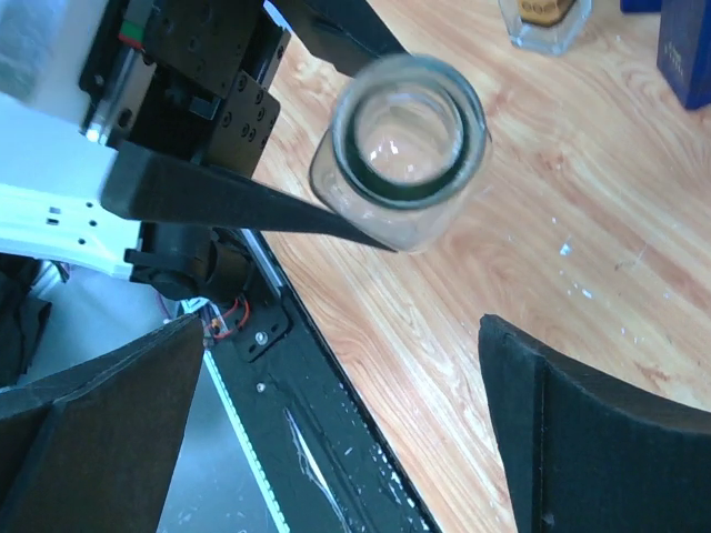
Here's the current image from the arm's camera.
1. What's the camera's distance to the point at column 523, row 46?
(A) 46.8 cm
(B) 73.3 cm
(A) 46.8 cm
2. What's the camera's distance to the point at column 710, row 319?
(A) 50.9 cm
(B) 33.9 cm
(B) 33.9 cm
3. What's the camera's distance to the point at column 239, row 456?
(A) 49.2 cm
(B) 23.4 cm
(A) 49.2 cm
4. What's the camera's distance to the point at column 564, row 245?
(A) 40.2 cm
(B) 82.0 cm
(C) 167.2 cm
(A) 40.2 cm
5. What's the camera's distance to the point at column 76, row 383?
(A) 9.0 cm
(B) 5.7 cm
(A) 9.0 cm
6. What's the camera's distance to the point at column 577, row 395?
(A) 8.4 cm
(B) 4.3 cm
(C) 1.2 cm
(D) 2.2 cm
(A) 8.4 cm
